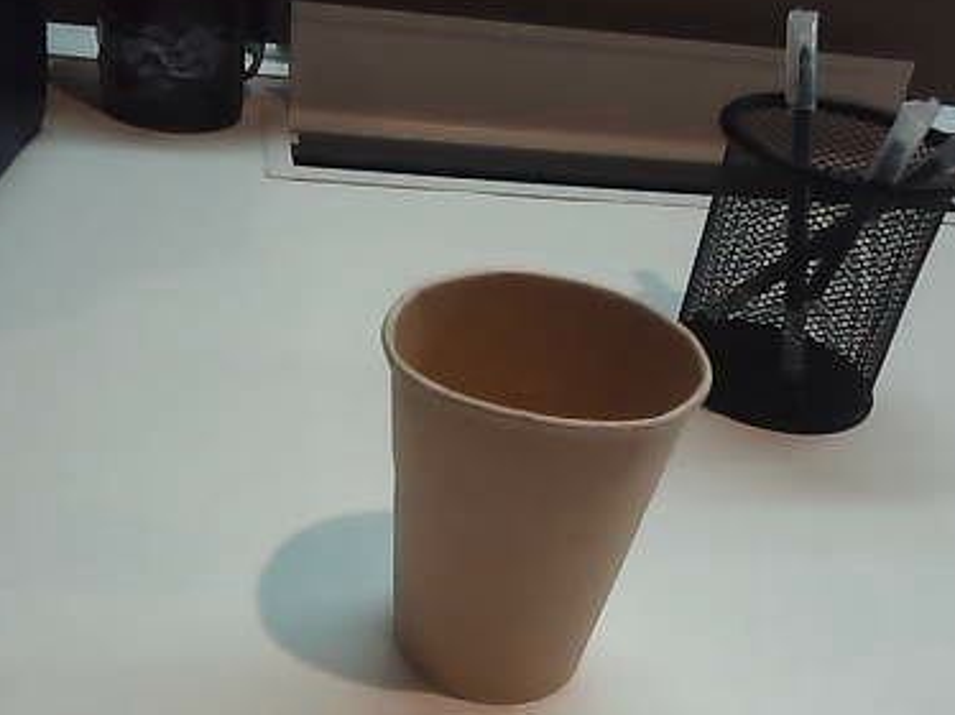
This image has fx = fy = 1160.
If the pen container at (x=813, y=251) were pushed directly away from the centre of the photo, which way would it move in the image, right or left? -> right
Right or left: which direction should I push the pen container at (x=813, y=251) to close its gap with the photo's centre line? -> left
